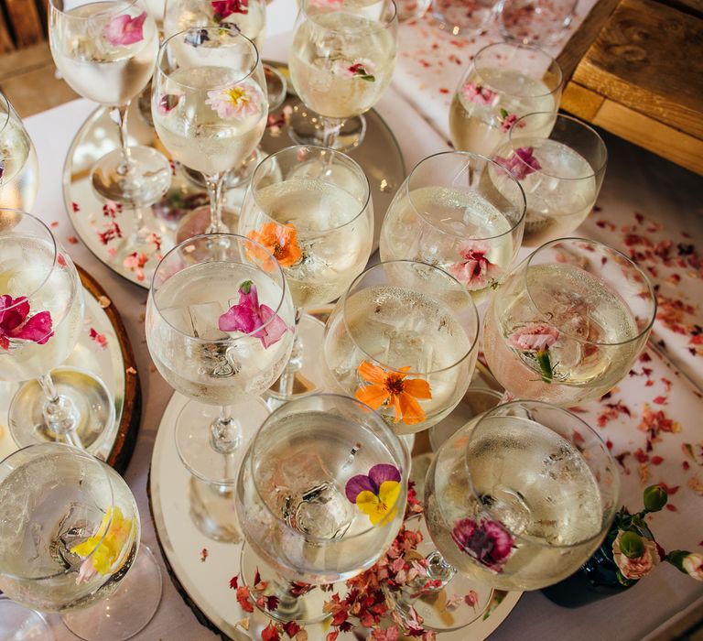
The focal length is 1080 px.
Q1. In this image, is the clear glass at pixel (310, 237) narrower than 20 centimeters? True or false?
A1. True.

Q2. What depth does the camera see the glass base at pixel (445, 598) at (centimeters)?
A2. ~76.3 centimeters.

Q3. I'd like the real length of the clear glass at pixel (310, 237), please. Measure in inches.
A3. ~7.1 inches.

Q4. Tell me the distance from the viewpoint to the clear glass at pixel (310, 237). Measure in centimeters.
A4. ~74.7 centimeters.

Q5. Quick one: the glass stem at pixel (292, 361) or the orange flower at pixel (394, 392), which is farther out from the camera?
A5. The glass stem.

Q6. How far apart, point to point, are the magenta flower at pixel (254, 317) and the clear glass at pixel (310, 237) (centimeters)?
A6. ~7.5 centimeters.

